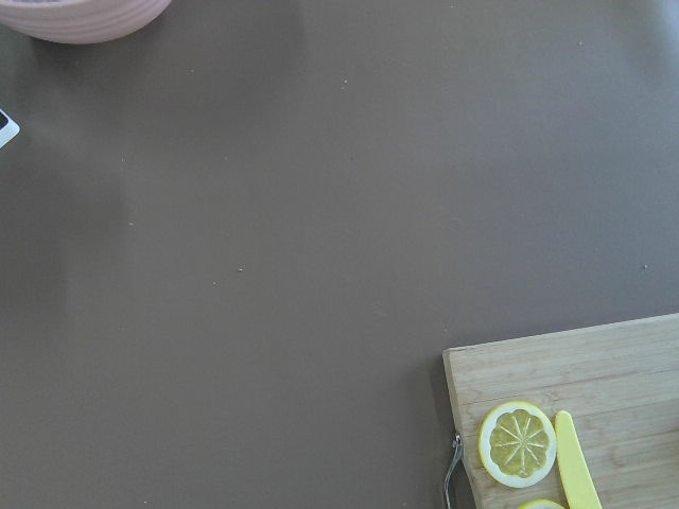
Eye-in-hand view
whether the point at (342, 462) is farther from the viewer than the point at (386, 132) No.
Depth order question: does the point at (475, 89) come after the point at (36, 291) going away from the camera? Yes.
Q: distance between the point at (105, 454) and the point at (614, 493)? 36.6 centimetres.
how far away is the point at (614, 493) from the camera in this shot 35.7 centimetres.
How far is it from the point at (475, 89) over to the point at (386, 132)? 9.3 centimetres.
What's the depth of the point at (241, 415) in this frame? 36.0 centimetres.
